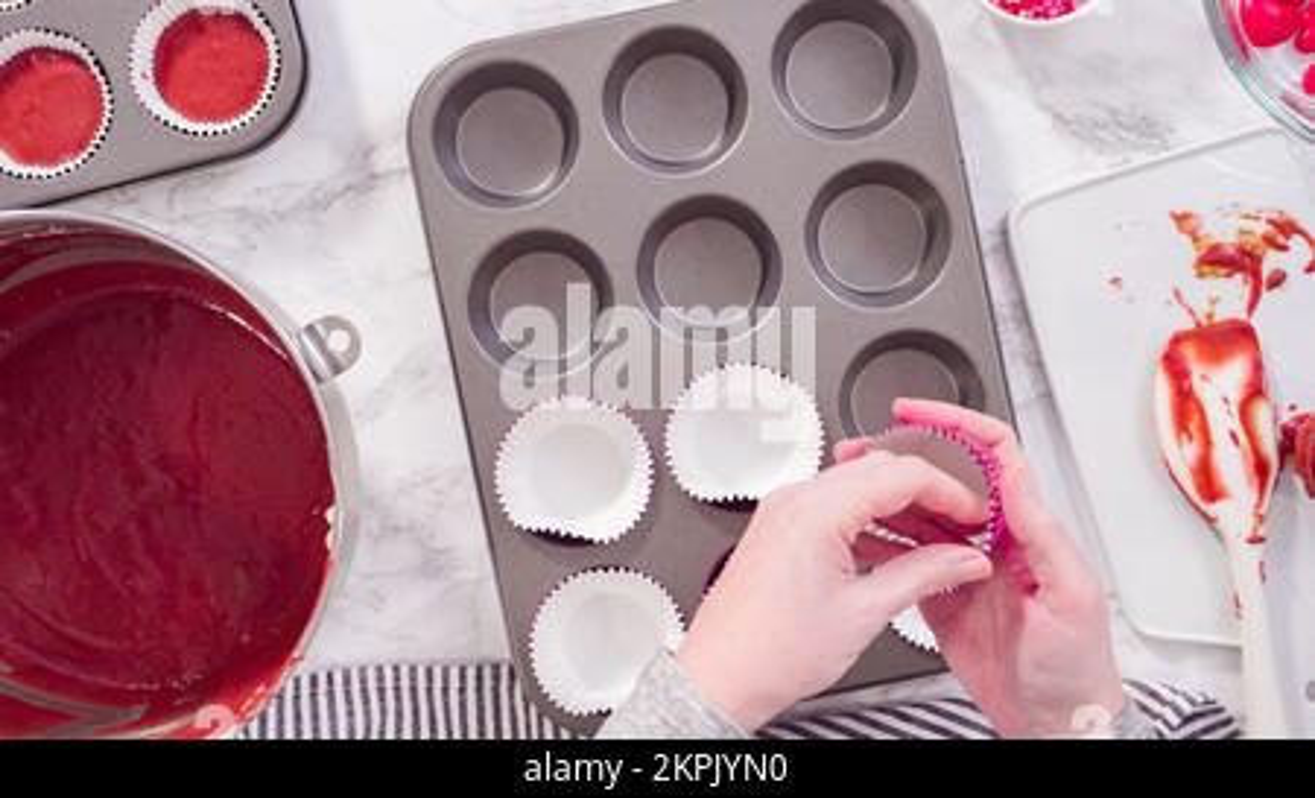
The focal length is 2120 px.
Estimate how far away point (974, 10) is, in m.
1.057
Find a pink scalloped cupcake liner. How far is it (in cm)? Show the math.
Location: (989, 472)
Opposite edges: (930, 425), (1009, 539)
Apparent size = √((1009 - 930)² + (539 - 425)²) = 139 px
Physical size ≈ 6.3 cm
Distance from the camera = focal length × physical size / apparent size = 2120 × 6.3 / 139 = 96.1 cm
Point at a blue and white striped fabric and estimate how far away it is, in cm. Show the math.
Location: (521, 717)
Opposite edges: (258, 717), (1231, 717)
Apparent size = 1231 - 258 = 973 px
Physical size ≈ 47.7 cm
Distance from the camera = focal length × physical size / apparent size = 2120 × 47.7 / 973 = 103.9 cm
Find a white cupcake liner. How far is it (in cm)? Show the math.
Location: (574, 472)
Opposite edges: (498, 460), (650, 483)
Apparent size = √((650 - 498)² + (483 - 460)²) = 154 px
Physical size ≈ 7.4 cm
Distance from the camera = focal length × physical size / apparent size = 2120 × 7.4 / 154 = 101.9 cm
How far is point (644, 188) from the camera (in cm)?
100.9
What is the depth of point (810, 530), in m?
0.913
